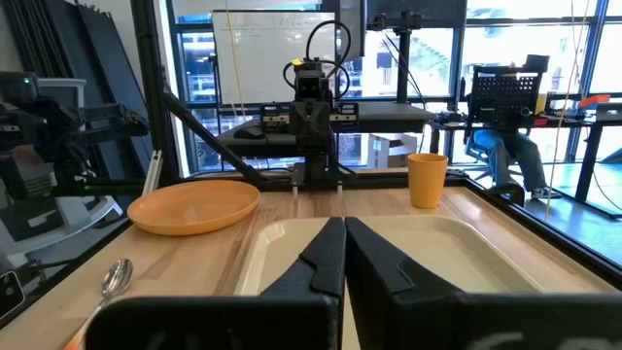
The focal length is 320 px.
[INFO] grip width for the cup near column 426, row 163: 7 cm
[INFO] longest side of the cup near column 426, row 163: 12 cm
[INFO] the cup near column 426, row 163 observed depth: 62 cm
